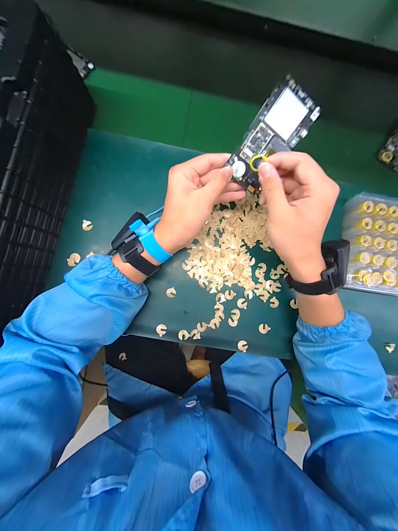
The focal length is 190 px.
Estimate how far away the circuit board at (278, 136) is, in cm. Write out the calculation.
Edges: (304, 91), (238, 184)
Actual size ≈ 15.5 cm
Size in the image = √((304 − 238)² + (184 − 91)²) = 114 px
Depth = focal length × actual size / size in the image = 190 × 15.5 / 114 = 25.8 cm
